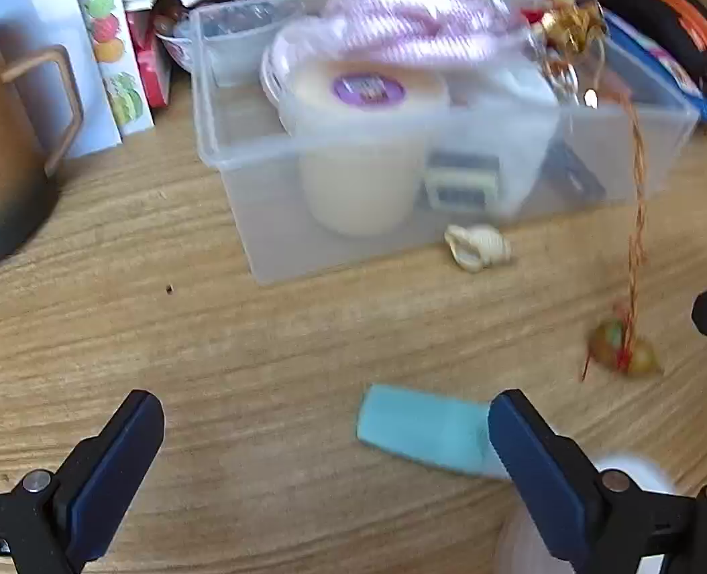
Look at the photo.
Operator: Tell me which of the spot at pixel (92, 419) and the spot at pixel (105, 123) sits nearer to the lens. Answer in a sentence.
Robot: The spot at pixel (92, 419) is in front.
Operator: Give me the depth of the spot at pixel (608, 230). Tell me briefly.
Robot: Approximately 20.5cm.
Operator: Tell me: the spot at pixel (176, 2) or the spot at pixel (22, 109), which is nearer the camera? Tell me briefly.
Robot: Looks like the spot at pixel (22, 109).
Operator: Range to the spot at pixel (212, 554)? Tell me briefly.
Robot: Maybe 11.0cm.
